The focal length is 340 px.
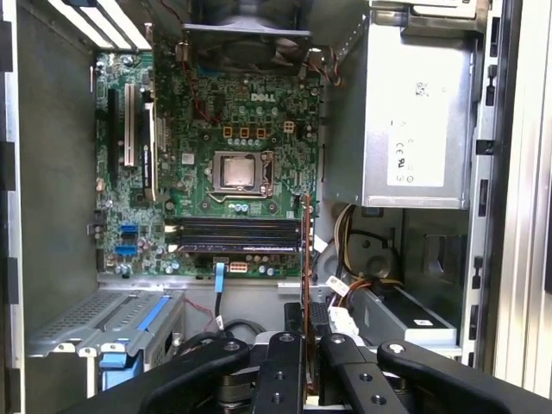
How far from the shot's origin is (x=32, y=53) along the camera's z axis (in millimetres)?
269

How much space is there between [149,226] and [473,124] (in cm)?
32.5

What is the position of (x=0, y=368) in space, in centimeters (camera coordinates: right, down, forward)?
(-18.5, 10.6, 22.6)

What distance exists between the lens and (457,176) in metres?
0.25

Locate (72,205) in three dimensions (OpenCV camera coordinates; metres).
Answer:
(-0.200, -0.005, 0.331)

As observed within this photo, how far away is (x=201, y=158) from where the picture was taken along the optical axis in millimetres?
379

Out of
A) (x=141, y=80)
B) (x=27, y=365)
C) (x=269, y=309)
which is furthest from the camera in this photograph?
(x=269, y=309)

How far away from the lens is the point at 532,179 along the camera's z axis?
0.24m

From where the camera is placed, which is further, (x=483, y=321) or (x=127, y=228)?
(x=127, y=228)

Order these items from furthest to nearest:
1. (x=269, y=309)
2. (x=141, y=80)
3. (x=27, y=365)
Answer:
(x=269, y=309) > (x=141, y=80) > (x=27, y=365)

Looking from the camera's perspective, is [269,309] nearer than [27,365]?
No

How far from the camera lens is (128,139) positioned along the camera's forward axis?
35.9 cm

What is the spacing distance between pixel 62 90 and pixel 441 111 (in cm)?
32.7

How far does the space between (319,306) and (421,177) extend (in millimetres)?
140

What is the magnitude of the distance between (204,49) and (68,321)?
0.26 metres

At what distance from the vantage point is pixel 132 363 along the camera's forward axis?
25.5 cm

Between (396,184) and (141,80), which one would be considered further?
(141,80)

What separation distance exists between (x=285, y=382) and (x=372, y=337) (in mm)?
265

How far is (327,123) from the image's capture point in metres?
0.39

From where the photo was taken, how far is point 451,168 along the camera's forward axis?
250 mm

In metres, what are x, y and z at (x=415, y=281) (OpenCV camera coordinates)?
(0.147, 0.075, 0.359)

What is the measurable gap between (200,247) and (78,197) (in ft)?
0.43

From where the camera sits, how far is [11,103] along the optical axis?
0.719ft
